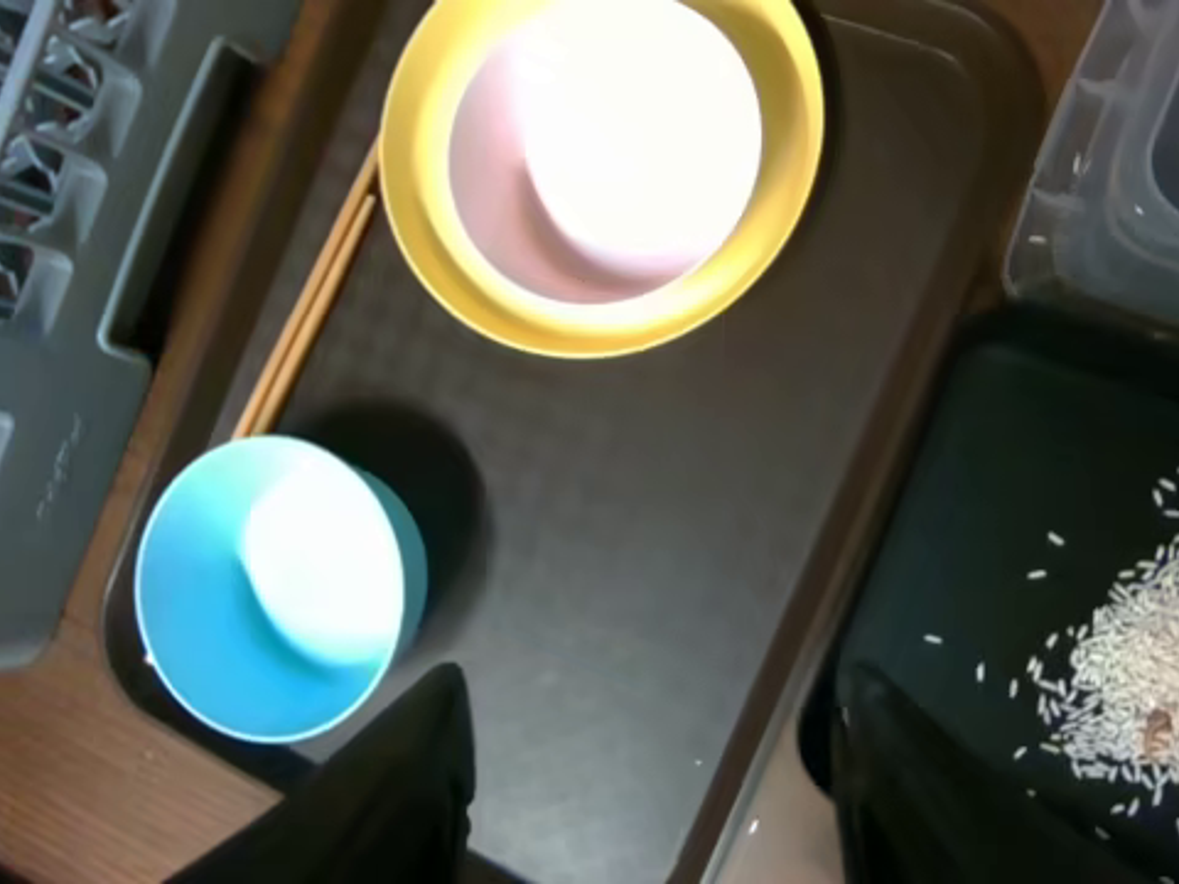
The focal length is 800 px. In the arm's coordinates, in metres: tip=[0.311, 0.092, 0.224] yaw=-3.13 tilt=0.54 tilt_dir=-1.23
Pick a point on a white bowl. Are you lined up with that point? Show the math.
White bowl: pixel (605, 124)
Spot straight below the gripper: (746, 571)
Gap right in the image ≈ -0.057 m
Gap up in the image ≈ 0.185 m
Image right, in the arm's axes = (cos(yaw), sin(yaw)) = (cos(-3.13), sin(-3.13)) = (-1.000, -0.012)
Image up, in the arm's axes = (-sin(yaw), cos(yaw)) = (0.012, -1.000)
Move = gap right · image right + gap up · image up = -0.057 · (-1.000, -0.012) + 0.185 · (0.012, -1.000) = (0.059, -0.184) m
Goal = tip + move = (0.311, 0.092) + (0.059, -0.184) = (0.370, -0.092) m
Distance to move = √(0.059² + (-0.184)²) = 0.193 m
Lined up (within 0.02 m)? 0.193 ≥ 0.02, so no
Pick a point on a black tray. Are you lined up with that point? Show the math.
Black tray: pixel (1013, 492)
Spot straight below the gripper: (746, 571)
Gap right in the image ≈ 0.102 m
Gap up in the image ≈ 0.033 m
Image right, in the arm's axes = (cos(yaw), sin(yaw)) = (cos(-3.13), sin(-3.13)) = (-1.000, -0.012)
Image up, in the arm's axes = (-sin(yaw), cos(yaw)) = (0.012, -1.000)
Move = gap right · image right + gap up · image up = 0.102 · (-1.000, -0.012) + 0.033 · (0.012, -1.000) = (-0.102, -0.034) m
Goal = tip + move = (0.311, 0.092) + (-0.102, -0.034) = (0.209, 0.058) m
Distance to move = √((-0.102)² + (-0.034)²) = 0.108 m
Lined up (within 0.02 m)? 0.108 ≥ 0.02, so no
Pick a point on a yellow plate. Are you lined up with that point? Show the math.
Yellow plate: pixel (428, 234)
Spot straight below the gripper: (746, 571)
Gap right in the image ≈ -0.132 m
Gap up in the image ≈ 0.141 m
Image right, in the arm's axes = (cos(yaw), sin(yaw)) = (cos(-3.13), sin(-3.13)) = (-1.000, -0.012)
Image up, in the arm's axes = (-sin(yaw), cos(yaw)) = (0.012, -1.000)
Move = gap right · image right + gap up · image up = -0.132 · (-1.000, -0.012) + 0.141 · (0.012, -1.000) = (0.134, -0.139) m
Goal = tip + move = (0.311, 0.092) + (0.134, -0.139) = (0.445, -0.047) m
Distance to move = √(0.134² + (-0.139)²) = 0.193 m
Lined up (within 0.02 m)? 0.193 ≥ 0.02, so no
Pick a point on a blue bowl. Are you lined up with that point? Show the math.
Blue bowl: pixel (278, 590)
Spot straight below the gripper: (746, 571)
Gap right in the image ≈ -0.210 m
Gap up in the image ≈ -0.015 m
Image right, in the arm's axes = (cos(yaw), sin(yaw)) = (cos(-3.13), sin(-3.13)) = (-1.000, -0.012)
Image up, in the arm's axes = (-sin(yaw), cos(yaw)) = (0.012, -1.000)
Move = gap right · image right + gap up · image up = -0.210 · (-1.000, -0.012) + (-0.015) · (0.012, -1.000) = (0.210, 0.018) m
Goal = tip + move = (0.311, 0.092) + (0.210, 0.018) = (0.521, 0.110) m
Distance to move = √(0.210² + 0.018²) = 0.211 m
Lined up (within 0.02 m)? 0.211 ≥ 0.02, so no
